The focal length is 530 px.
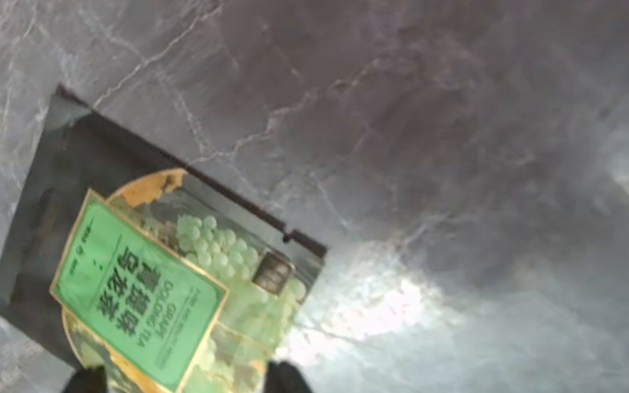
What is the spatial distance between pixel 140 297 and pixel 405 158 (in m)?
0.083

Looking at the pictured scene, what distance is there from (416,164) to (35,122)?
0.111 m

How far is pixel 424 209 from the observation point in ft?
0.456

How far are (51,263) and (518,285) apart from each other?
0.130 metres

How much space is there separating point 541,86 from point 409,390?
7.7cm

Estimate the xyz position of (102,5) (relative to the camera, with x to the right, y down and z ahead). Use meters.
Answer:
(-0.059, -0.050, 0.134)

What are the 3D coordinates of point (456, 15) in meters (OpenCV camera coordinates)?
(0.030, -0.038, 0.124)

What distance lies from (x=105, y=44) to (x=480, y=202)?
10.3cm

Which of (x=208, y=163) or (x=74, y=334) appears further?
(x=74, y=334)

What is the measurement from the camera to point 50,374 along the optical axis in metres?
0.178

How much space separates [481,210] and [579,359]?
37 mm

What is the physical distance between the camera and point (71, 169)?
15.0 centimetres

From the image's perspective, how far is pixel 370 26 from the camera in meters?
0.127

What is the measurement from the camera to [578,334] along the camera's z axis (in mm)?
142

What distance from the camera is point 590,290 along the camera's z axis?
0.456 feet

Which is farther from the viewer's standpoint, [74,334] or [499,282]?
[74,334]

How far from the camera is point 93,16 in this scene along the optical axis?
0.136 m

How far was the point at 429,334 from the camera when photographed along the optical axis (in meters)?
0.149

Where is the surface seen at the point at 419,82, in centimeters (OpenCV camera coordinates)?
(2.3, -2.5, 13.0)

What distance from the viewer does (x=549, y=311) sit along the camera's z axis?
5.59 inches

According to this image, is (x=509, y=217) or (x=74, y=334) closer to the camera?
(x=509, y=217)
